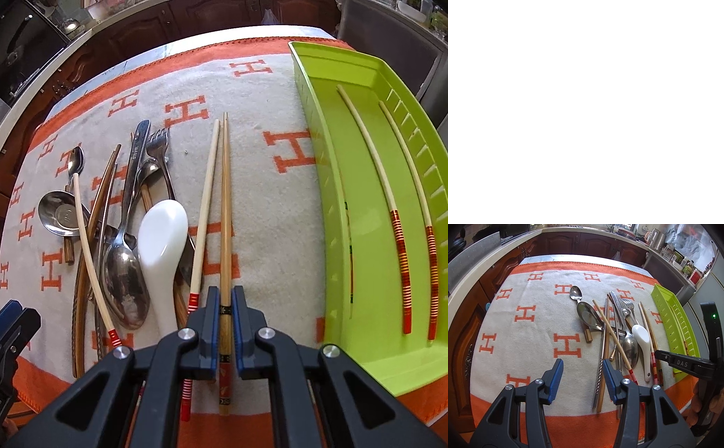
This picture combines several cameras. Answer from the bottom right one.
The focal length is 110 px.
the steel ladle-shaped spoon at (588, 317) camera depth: 0.193 meters
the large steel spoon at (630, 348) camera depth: 0.178 meters
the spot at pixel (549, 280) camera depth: 0.263 meters
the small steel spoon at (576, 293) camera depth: 0.232 meters
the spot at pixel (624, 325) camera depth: 0.204 meters
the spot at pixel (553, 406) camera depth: 0.125 meters
